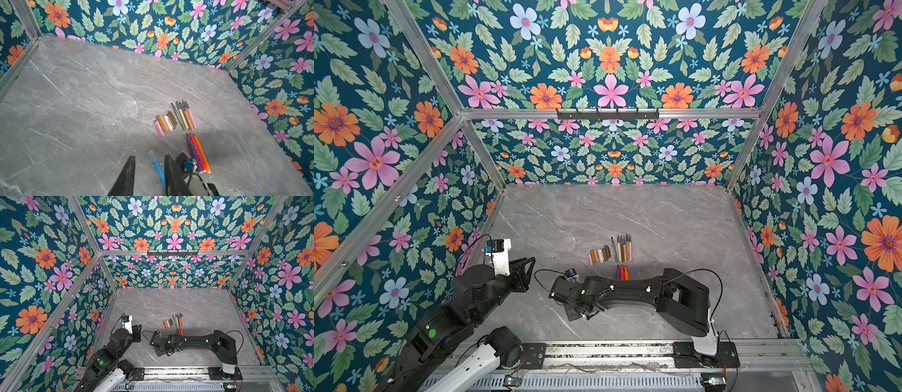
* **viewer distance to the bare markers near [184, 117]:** 45.8 cm
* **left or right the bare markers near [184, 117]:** Right
